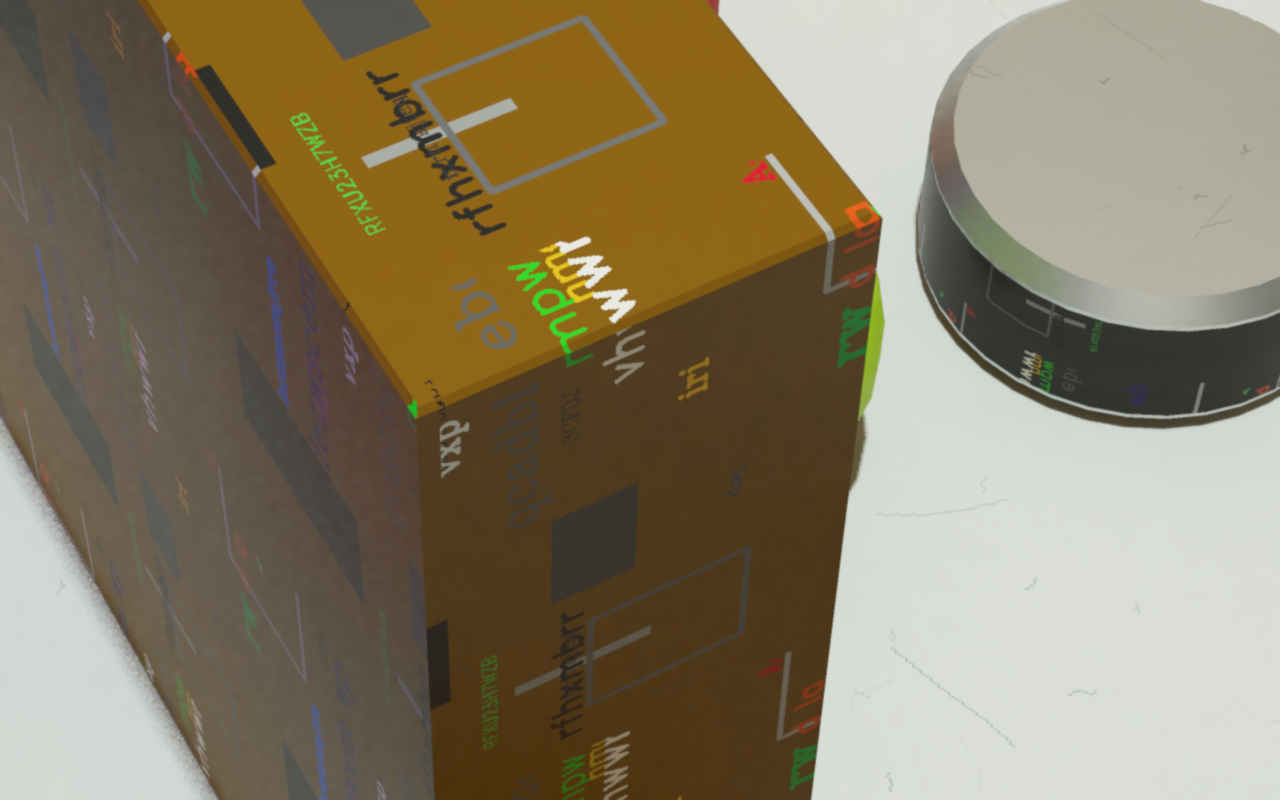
(1) Could you check which is nearer to the camera, the spot at <420, 258> or the spot at <247, 799>?
Solution: The spot at <420, 258>.
(2) How far back from the lens is the spot at <995, 205>? Measure in m. A rough figure will do.
Solution: 0.61 m.
(3) Is the spot at <894, 214> further away from the camera than the spot at <512, 697>? Write 1 for yes and 0 for no.
Solution: 1
(4) What's the range from the camera to the spot at <1206, 11>? Measure in m. A rough figure will do.
Solution: 0.65 m.
(5) Length of the straight line joining the spot at <512, 697> and the spot at <420, 258>? Measure in m. A rough figure will do.
Solution: 0.07 m.
(6) Find the distance between the spot at <164, 355> and the camera. Measure in m. A rough figure will do.
Solution: 0.47 m.
(7) Could you work out the distance between the spot at <164, 355> and the spot at <995, 205>? Measure in m. A rough figure will do.
Solution: 0.20 m.
